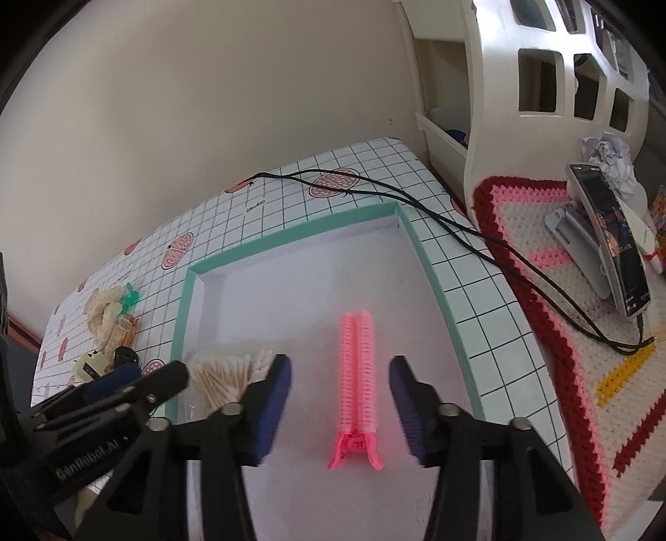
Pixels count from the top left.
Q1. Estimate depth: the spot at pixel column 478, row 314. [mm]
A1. Approx. 174 millimeters

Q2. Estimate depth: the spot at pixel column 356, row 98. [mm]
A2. Approx. 355 millimeters

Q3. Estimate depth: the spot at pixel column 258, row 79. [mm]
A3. Approx. 299 millimeters

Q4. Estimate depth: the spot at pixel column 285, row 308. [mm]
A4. Approx. 218 millimeters

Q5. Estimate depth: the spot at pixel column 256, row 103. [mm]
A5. Approx. 335 millimeters

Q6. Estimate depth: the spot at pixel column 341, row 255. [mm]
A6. Approx. 234 millimeters

